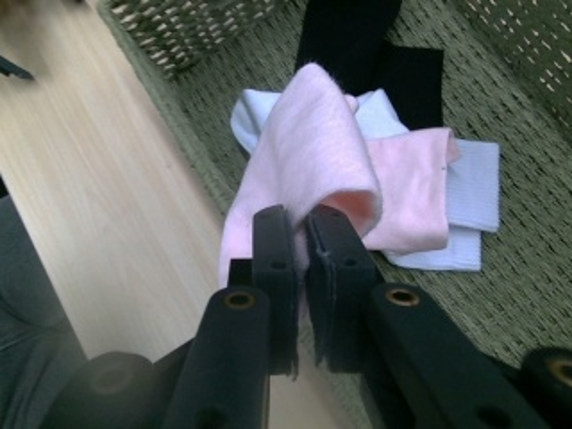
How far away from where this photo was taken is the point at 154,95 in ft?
0.750

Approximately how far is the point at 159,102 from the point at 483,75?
258 millimetres

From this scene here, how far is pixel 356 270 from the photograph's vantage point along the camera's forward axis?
0.079 meters

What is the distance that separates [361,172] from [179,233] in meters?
0.254

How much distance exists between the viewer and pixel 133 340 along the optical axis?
12.96 inches

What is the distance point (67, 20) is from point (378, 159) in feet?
1.127

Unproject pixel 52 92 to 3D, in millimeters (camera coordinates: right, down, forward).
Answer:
(-232, -122, 370)

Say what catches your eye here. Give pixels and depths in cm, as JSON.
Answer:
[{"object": "pink sock", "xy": [313, 168], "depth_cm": 12.1}, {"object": "black sock", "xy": [370, 54], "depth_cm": 30.9}, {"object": "basket", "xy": [563, 233], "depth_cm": 30.2}, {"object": "white sock", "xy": [463, 192], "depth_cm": 29.5}]

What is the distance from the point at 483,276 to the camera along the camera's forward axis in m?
0.304

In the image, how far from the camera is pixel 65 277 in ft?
1.124

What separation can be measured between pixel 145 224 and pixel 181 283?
0.206 ft

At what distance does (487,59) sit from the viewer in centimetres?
32.5

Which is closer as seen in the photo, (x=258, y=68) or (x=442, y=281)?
(x=442, y=281)

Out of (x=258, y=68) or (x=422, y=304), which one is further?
(x=258, y=68)

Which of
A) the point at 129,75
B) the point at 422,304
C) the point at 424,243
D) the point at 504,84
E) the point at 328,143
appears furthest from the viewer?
the point at 129,75

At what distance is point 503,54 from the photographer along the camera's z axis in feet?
1.062

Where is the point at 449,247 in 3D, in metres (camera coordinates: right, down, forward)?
(0.122, 0.025, 0.298)

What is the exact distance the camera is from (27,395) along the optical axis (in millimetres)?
416
